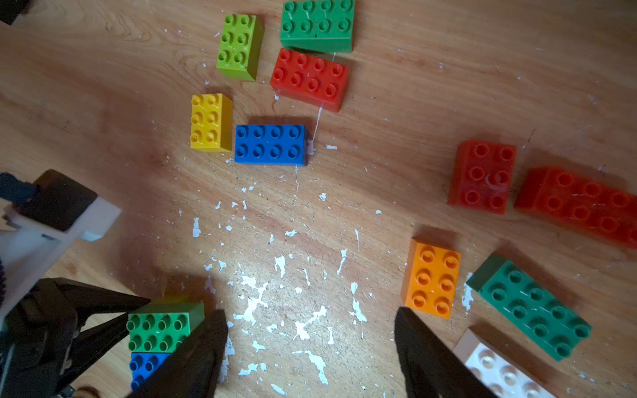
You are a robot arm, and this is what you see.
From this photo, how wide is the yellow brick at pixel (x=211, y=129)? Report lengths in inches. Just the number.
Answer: 1.5
